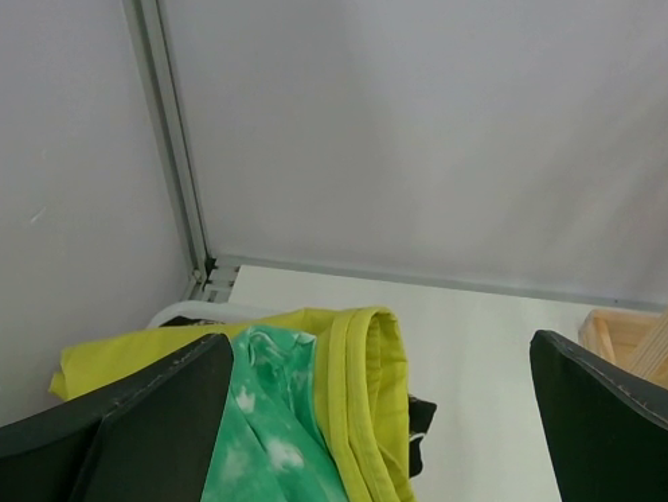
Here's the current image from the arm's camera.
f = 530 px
How far from the camera would you say point (429, 281) is in m? A rough figure will do. Digits only. Answer: 0.76
Which is closer to the camera if you compare point (608, 49) and point (257, 304)? Answer: point (608, 49)
Let me know the depth of point (487, 80). (Unit: m) A rough figure will do. Digits only. Answer: 0.57
What's the distance to point (504, 264) from the camera position in m? A rough figure will do. Digits only. Answer: 0.74
Which is the closer of the two, point (301, 183) or point (590, 368)? Answer: point (590, 368)
